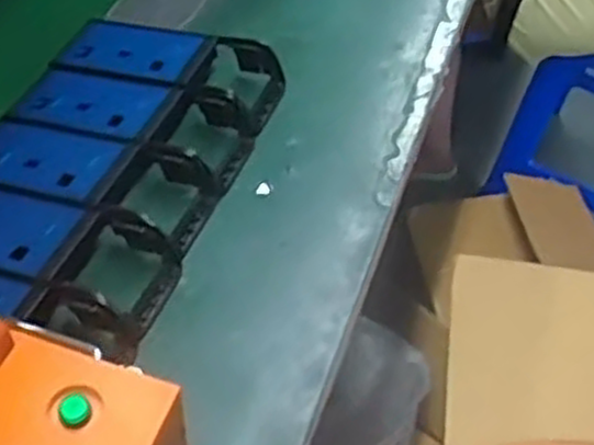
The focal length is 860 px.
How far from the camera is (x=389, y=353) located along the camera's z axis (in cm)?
105.3

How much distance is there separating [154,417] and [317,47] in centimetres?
52.5

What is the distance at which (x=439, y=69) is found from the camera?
2.980 ft

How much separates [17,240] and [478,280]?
559 mm

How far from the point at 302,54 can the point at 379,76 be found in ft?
0.276

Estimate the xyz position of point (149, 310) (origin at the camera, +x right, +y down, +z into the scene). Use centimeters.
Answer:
(-11.3, 6.8, 66.3)

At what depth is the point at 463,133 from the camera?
1.818 meters

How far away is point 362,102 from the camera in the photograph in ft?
2.826

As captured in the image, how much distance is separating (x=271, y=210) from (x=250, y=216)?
0.020 m

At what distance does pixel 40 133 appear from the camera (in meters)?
0.765

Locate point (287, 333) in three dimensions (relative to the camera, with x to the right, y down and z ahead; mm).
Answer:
(-8, 86, 665)

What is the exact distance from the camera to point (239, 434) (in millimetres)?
611

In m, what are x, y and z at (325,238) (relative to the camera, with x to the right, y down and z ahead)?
(0.025, 0.014, 0.741)

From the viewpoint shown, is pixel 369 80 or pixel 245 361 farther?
pixel 369 80

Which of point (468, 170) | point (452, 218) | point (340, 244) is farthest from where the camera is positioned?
point (468, 170)

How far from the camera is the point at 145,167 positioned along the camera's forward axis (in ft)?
2.456

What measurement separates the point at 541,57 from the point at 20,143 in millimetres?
1087

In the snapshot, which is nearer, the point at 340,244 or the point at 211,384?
the point at 211,384

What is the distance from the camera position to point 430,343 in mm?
1150

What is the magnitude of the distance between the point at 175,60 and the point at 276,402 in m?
0.357

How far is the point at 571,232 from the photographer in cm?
139.7

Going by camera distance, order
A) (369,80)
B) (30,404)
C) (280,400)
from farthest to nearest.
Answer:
(369,80) > (280,400) > (30,404)
